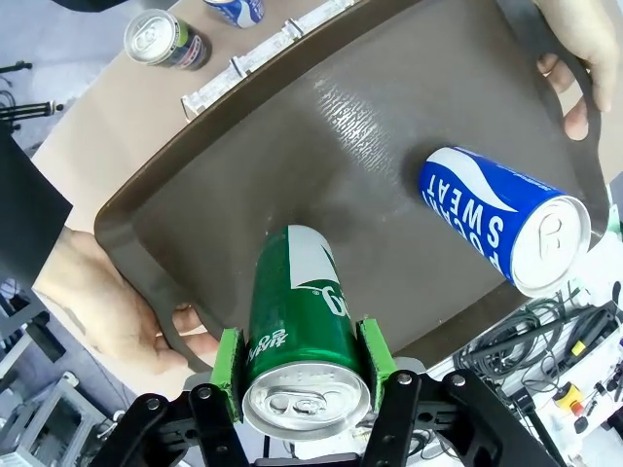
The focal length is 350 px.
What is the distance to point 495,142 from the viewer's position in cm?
22.5

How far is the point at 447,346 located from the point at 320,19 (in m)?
0.38

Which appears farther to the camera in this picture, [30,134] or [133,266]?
[30,134]

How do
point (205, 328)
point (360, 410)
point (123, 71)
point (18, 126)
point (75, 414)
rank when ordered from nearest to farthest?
point (360, 410), point (205, 328), point (123, 71), point (18, 126), point (75, 414)

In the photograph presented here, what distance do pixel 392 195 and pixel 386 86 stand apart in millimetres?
75

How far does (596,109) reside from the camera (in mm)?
191

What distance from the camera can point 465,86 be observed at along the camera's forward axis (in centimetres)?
20.6

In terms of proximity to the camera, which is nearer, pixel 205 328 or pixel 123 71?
pixel 205 328

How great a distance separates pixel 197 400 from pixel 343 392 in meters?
0.05

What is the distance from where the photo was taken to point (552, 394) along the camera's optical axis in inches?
30.81

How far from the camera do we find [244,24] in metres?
0.35

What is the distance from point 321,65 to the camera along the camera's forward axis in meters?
0.20

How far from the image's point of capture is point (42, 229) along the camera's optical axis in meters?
0.19

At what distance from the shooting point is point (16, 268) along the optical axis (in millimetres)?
183

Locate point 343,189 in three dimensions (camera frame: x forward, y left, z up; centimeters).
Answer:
(23.4, -2.2, 3.2)

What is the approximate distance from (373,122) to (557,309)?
0.83 metres

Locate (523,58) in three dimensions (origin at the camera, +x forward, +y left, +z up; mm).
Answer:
(197, -152, 128)
